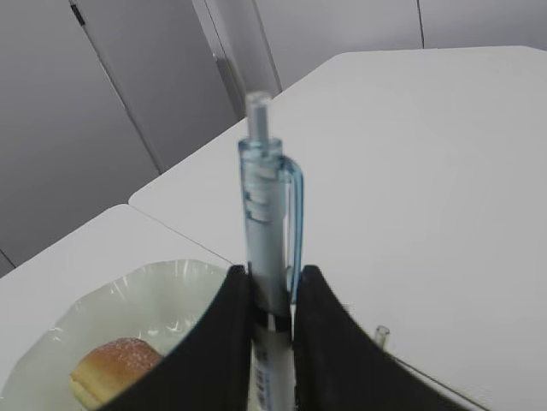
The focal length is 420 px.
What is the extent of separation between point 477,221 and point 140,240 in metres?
0.432

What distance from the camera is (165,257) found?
541mm

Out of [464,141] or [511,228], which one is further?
[464,141]

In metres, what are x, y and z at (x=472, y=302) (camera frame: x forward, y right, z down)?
(0.344, 0.160, 0.092)

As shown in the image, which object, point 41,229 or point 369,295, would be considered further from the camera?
point 41,229

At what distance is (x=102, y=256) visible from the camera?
59.5 centimetres

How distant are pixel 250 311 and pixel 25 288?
1.996ft

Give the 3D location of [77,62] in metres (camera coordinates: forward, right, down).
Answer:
(1.008, -0.472, -0.302)

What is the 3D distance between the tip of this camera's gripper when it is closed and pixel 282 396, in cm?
3.8

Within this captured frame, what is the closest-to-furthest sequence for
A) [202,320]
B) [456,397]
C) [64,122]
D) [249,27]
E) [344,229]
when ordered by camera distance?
[202,320]
[456,397]
[344,229]
[64,122]
[249,27]

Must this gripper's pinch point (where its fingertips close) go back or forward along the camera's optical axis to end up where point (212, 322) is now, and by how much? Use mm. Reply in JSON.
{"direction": "back", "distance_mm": 35}

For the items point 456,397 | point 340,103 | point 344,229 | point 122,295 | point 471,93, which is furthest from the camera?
point 340,103

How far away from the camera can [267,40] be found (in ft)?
3.897

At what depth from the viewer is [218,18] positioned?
4.218ft

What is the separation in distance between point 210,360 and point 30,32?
3.540 feet

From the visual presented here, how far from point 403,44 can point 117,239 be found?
2.342 ft

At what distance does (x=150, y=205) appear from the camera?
67.9cm

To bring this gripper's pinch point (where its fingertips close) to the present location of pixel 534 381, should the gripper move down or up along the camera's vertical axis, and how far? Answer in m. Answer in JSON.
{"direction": "down", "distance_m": 0.102}

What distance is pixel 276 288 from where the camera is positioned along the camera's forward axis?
0.373ft

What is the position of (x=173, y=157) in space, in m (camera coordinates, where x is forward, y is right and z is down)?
(1.224, -0.299, -0.093)

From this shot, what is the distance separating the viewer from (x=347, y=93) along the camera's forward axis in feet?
2.641

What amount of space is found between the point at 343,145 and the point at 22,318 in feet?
1.612

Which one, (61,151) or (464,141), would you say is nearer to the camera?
(464,141)

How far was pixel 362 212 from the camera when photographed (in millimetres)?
487

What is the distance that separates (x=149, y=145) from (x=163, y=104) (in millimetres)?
122

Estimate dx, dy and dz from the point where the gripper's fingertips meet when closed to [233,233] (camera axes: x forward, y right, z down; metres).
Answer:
(0.416, -0.052, 0.031)

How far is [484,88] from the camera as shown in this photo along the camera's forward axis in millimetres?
643
